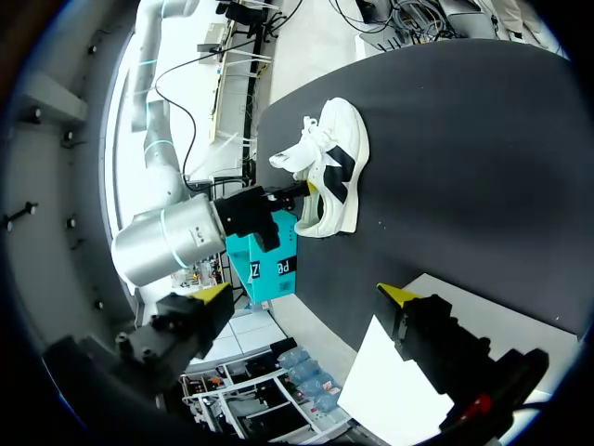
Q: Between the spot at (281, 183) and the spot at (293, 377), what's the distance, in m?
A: Around 2.449 m.
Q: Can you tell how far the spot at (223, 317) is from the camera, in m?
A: Around 0.088 m.
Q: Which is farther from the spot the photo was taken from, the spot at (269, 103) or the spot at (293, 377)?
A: The spot at (269, 103).
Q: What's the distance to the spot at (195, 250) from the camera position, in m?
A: Around 0.244 m.
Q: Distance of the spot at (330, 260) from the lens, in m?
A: Around 0.487 m.
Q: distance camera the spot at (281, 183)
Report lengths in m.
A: Around 0.671 m.
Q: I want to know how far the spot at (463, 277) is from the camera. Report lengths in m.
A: Around 0.210 m.
